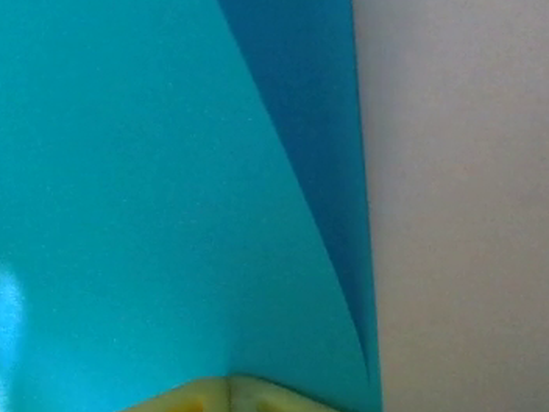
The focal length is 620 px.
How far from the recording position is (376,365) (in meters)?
0.078

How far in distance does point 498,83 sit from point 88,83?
0.175 ft

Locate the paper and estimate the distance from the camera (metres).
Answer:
(102, 125), 0.085 metres

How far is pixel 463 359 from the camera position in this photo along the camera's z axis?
71mm

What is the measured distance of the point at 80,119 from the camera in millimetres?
87

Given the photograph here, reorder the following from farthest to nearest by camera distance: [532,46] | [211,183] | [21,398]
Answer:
[21,398], [211,183], [532,46]

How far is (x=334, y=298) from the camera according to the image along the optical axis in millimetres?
76

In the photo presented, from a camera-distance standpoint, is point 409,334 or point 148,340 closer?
point 409,334

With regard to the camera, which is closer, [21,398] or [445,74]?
[445,74]

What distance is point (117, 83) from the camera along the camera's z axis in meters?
0.080

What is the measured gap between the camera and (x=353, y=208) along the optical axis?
0.071 metres

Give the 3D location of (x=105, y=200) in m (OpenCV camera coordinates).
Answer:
(-0.026, -0.001, 0.091)

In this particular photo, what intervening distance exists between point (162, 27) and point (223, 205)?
2.3 cm

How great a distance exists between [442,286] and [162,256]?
4.0 centimetres

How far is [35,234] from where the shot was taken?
106 mm

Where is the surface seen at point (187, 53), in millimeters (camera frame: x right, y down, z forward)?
(-10, -18, 72)

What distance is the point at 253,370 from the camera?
0.087 metres

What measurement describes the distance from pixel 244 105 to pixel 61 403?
0.084 metres
